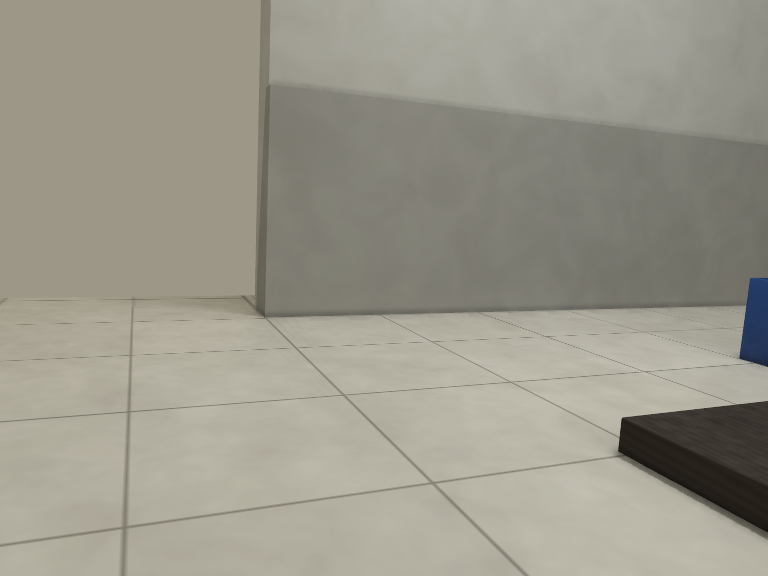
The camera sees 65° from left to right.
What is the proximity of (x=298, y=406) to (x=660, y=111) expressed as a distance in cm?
313.8

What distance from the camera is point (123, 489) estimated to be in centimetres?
118.1

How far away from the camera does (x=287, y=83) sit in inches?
111.93

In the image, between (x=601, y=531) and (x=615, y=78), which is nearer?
(x=601, y=531)

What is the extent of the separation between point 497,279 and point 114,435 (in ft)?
7.837

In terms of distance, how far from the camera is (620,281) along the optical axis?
3.753m

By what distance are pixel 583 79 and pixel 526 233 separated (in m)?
0.950

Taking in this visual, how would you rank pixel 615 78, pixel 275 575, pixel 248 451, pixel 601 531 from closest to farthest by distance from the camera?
1. pixel 275 575
2. pixel 601 531
3. pixel 248 451
4. pixel 615 78

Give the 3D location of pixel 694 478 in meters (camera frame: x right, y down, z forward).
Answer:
(0.664, 0.407, 1.287)

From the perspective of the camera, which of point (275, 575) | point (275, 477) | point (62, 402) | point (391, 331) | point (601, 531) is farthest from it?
point (391, 331)

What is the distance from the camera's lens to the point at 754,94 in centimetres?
398.8

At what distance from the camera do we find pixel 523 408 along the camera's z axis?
1785mm

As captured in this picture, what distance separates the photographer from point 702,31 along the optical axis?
3.742 metres

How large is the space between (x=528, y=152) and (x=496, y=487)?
8.099ft

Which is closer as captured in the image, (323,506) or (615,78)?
(323,506)

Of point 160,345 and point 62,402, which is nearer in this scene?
point 62,402

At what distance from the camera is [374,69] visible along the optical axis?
2.991 m

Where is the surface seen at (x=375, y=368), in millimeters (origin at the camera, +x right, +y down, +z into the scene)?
(-30, 286, 2135)

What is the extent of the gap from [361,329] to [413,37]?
150.4 centimetres

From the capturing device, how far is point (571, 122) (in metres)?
3.441

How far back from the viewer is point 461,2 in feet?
10.211

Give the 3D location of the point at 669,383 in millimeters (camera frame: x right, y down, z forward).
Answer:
(1012, 339, 2134)

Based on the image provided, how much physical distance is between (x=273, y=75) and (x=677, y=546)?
8.184 feet
